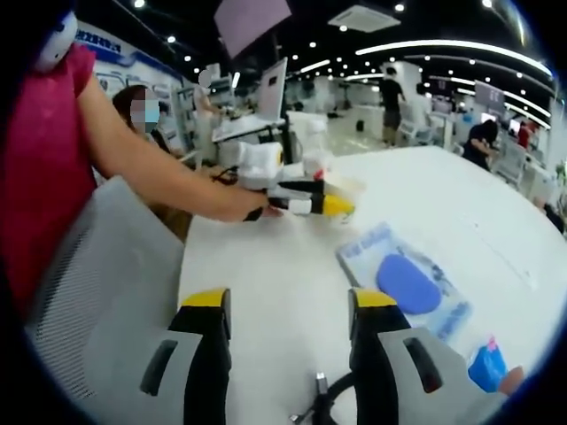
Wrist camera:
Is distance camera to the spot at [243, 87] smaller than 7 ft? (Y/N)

N.

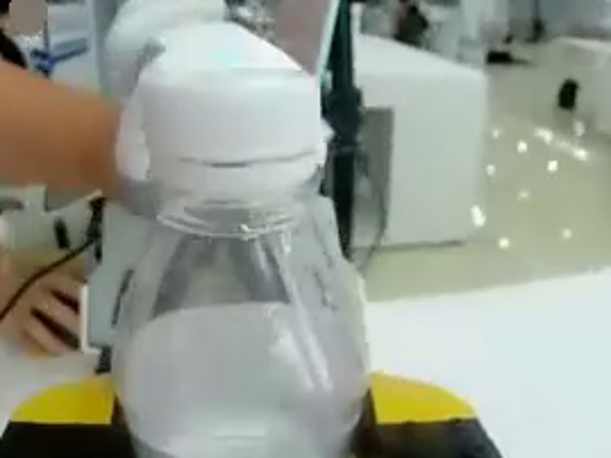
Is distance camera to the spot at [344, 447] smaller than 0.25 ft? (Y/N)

N.

